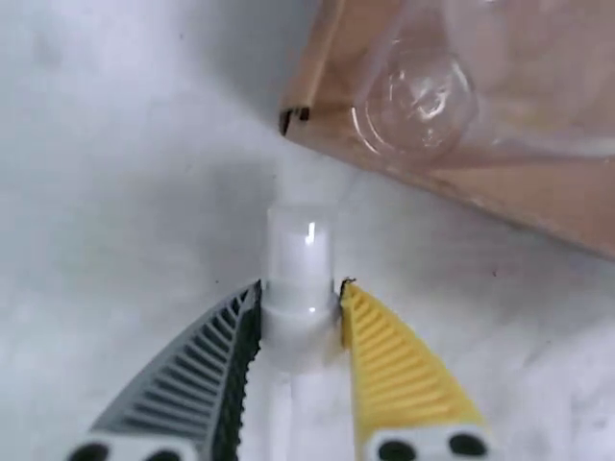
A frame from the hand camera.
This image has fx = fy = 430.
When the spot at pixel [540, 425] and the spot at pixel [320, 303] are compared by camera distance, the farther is the spot at pixel [540, 425].
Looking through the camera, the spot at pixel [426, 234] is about 15.0 cm away.
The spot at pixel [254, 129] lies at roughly 14.2 cm from the camera.
